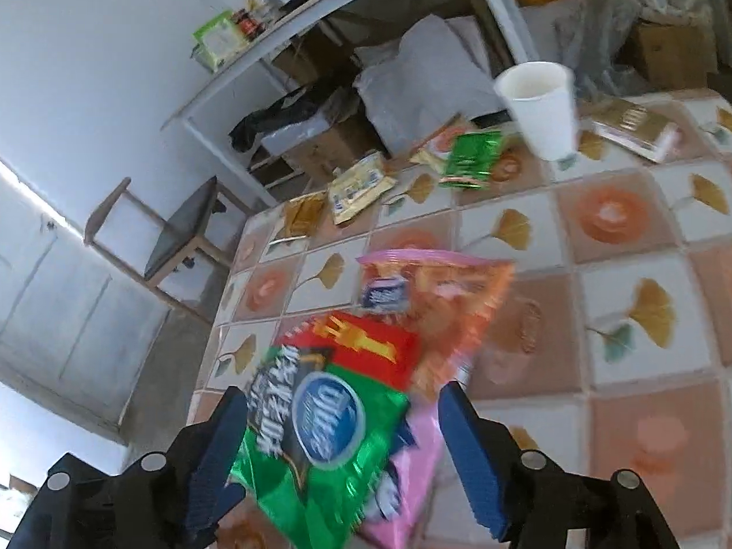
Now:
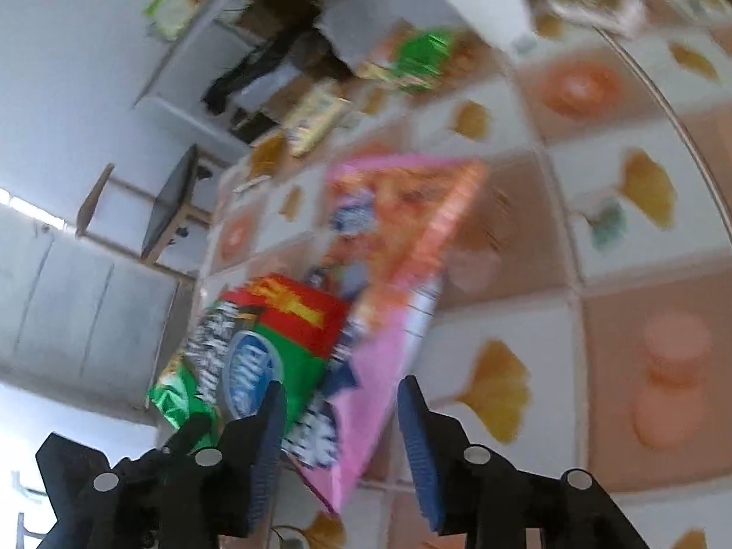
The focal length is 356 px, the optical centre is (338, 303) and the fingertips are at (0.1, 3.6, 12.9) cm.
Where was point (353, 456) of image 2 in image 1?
[409, 510]
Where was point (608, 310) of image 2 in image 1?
[611, 411]
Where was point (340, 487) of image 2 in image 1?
[399, 536]
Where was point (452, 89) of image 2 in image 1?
[497, 192]
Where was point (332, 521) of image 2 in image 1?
out of view
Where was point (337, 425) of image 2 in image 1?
[399, 481]
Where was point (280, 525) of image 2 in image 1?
out of view
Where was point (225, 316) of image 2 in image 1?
[289, 361]
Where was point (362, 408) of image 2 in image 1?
[418, 466]
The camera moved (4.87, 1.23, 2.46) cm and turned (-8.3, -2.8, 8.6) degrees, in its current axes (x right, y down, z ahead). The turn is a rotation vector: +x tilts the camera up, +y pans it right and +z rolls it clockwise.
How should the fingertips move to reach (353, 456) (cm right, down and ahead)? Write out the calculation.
Match in image 1: (409, 510)
Lens distortion: too large to triangulate
Estimated depth ≈ 16.6 cm
Right of the camera ≈ 0.7 cm
Down from the camera ≈ 7.6 cm
Offset = (right, down, depth) - fingertips = (0.7, 7.6, 16.6) - (0.1, 3.6, 12.9) = (0.6, 4.0, 3.7) cm
Between the fingers? no
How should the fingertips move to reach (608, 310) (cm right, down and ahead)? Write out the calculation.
Match in image 1: (611, 411)
Lens distortion: too large to triangulate
Estimated depth ≈ 12.9 cm
Right of the camera ≈ 12.5 cm
Down from the camera ≈ 0.3 cm
Offset = (right, down, depth) - fingertips = (12.5, 0.3, 12.9) - (0.1, 3.6, 12.9) = (12.4, -3.3, 0.0) cm
Between the fingers? no
